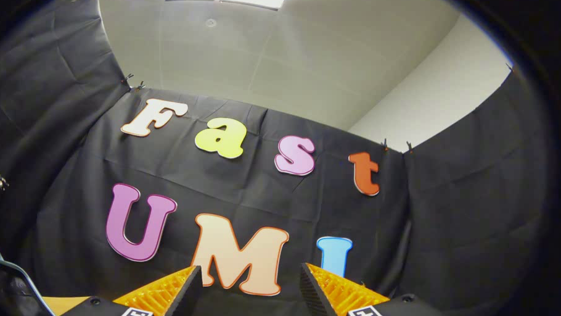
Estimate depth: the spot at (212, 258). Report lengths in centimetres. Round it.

Approx. 54 cm.

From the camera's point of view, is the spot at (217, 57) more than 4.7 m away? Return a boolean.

False

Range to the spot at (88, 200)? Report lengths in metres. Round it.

Approx. 0.48 m.

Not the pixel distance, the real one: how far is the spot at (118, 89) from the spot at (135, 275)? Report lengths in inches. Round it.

Approx. 44 in.

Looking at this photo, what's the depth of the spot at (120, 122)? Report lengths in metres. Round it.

Approx. 0.75 m.

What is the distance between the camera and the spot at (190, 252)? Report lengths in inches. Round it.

Approx. 21 in.

